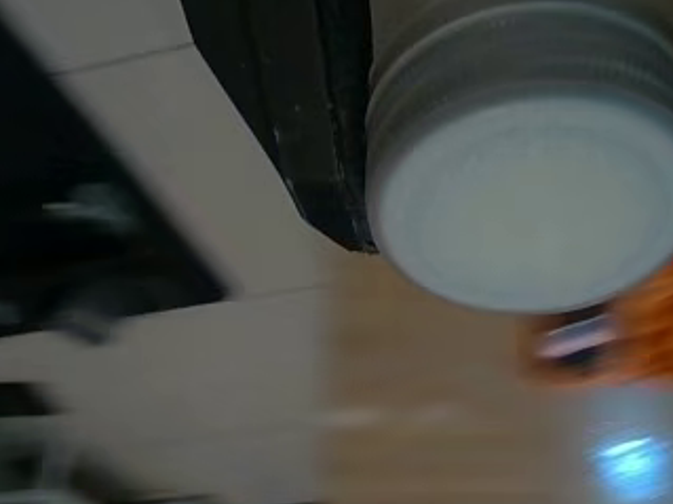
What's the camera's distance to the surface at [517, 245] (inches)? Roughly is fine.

3 in

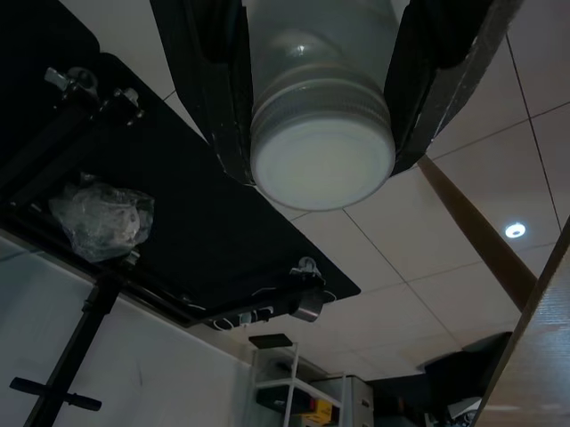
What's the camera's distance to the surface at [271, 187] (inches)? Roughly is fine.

3 in

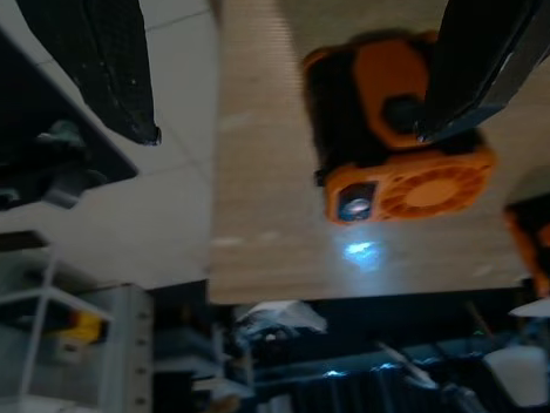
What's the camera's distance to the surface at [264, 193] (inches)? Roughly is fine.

14 in

